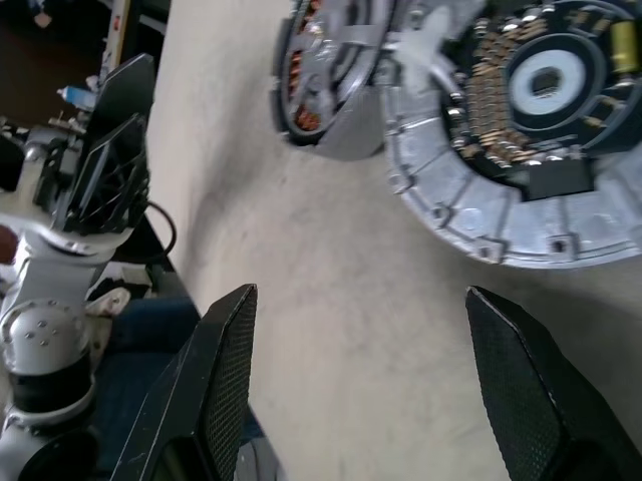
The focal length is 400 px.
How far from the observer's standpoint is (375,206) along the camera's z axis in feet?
0.512

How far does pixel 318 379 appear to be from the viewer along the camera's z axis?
17.4cm

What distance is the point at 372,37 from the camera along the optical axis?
0.127 metres

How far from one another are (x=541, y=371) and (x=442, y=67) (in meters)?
0.080

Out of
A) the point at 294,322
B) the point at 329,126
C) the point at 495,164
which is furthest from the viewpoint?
the point at 294,322

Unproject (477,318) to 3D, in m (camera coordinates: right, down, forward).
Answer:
(0.038, 0.018, 0.093)

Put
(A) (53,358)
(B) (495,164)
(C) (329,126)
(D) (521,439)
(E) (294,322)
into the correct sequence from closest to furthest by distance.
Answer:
(D) (521,439) < (B) (495,164) < (C) (329,126) < (E) (294,322) < (A) (53,358)

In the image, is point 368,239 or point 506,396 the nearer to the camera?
point 506,396

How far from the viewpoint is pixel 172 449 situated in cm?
6.0

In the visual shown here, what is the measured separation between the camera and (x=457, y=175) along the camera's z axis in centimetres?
10.4

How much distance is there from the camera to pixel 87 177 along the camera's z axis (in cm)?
19.5

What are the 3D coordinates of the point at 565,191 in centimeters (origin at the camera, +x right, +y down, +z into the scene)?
(5.3, -1.0, 8.5)

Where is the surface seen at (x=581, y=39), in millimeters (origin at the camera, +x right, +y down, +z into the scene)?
(56, -43, 83)

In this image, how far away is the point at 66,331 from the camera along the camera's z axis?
0.296 meters

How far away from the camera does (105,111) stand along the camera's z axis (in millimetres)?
236

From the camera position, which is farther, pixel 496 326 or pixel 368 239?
pixel 368 239

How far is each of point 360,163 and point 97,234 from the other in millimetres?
168

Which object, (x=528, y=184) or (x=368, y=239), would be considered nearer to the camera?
(x=528, y=184)

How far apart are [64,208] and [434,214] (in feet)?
0.661

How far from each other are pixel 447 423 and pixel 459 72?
100mm

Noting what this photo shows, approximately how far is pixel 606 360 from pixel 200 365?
0.287 ft

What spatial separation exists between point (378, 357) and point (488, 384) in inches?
2.38

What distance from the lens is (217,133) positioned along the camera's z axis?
32.2 centimetres
